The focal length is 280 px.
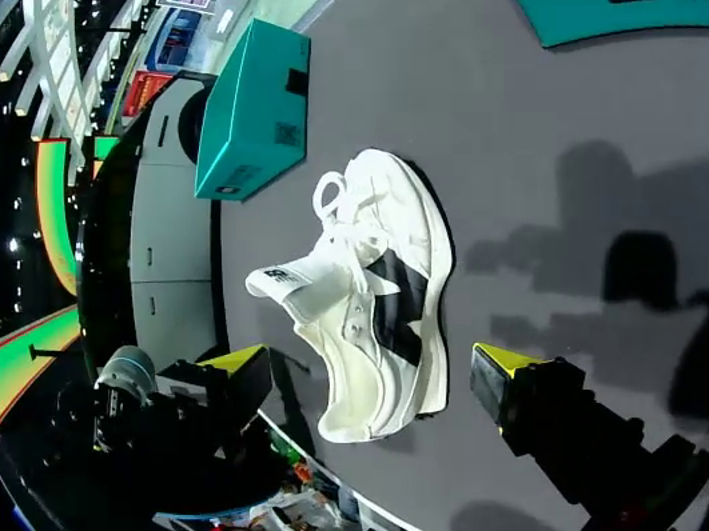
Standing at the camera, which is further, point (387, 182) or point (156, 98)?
point (156, 98)

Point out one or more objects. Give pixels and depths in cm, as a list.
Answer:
- shoe [371, 310]: 22.0 cm

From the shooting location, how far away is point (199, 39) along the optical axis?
4.02 metres

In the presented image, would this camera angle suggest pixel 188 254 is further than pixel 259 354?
Yes

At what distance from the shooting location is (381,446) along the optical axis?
35.2 cm

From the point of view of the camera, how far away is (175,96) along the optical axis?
199.3cm

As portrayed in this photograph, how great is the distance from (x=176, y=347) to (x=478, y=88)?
269.3 cm

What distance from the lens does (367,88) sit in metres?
0.34

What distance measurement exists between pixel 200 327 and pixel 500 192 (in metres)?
2.63

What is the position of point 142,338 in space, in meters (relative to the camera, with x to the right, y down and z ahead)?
(-1.826, 0.651, 1.875)

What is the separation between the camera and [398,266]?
0.24 meters

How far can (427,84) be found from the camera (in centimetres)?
26.3

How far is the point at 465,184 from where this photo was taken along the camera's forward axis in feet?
0.80

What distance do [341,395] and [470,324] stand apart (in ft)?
0.46

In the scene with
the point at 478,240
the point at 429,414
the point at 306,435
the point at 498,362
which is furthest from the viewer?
the point at 306,435

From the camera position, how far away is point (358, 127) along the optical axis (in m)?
0.36

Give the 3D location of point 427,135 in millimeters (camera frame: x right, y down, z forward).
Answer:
(78, -138, 272)

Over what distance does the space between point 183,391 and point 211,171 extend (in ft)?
1.71
